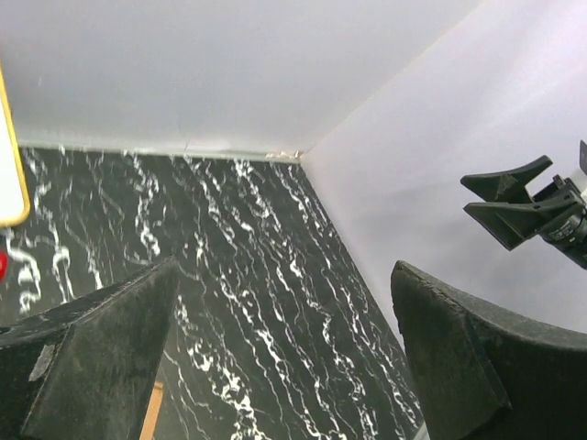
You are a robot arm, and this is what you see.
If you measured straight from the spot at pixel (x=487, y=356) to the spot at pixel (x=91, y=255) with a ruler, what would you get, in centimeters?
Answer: 51.8 cm.
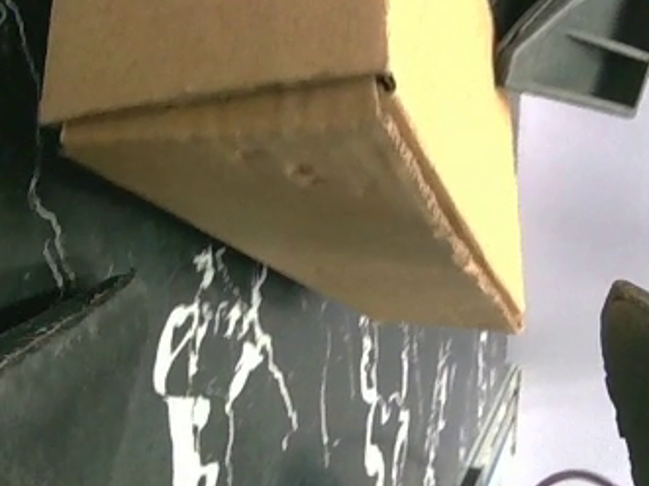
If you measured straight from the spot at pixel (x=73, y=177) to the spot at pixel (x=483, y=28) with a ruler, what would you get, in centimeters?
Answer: 12.7 cm.
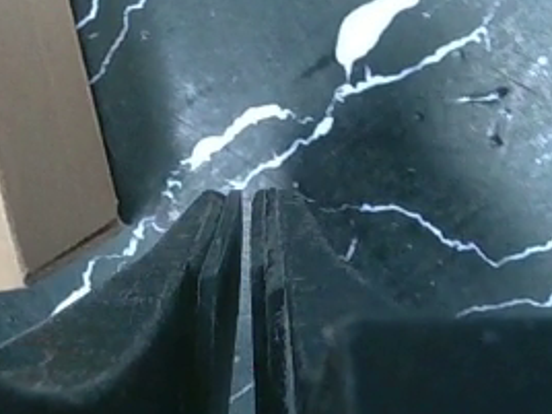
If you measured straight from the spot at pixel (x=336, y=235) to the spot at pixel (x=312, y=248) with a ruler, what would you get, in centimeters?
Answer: 7.2 cm.
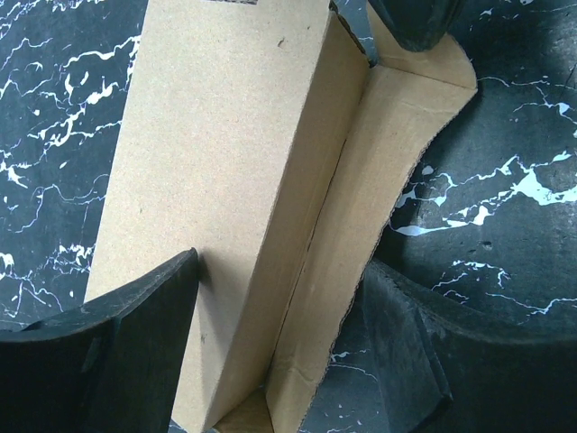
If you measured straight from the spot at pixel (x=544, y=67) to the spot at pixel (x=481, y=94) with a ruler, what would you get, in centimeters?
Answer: 2.2 cm.
